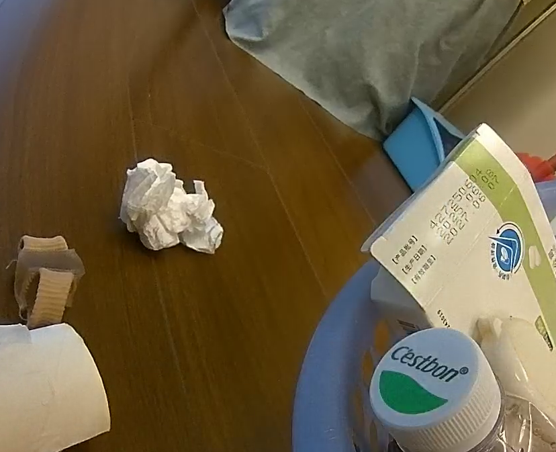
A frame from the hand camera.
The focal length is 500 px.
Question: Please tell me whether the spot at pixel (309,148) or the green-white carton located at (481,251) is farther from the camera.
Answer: The spot at pixel (309,148).

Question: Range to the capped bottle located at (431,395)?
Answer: Approximately 10.5 cm.

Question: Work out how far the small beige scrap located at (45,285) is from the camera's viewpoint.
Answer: Approximately 19.9 cm.

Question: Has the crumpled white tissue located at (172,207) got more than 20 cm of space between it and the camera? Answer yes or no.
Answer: Yes.

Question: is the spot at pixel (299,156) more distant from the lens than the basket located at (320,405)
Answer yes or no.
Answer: Yes.

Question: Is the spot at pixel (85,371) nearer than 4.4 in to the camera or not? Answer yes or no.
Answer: No.

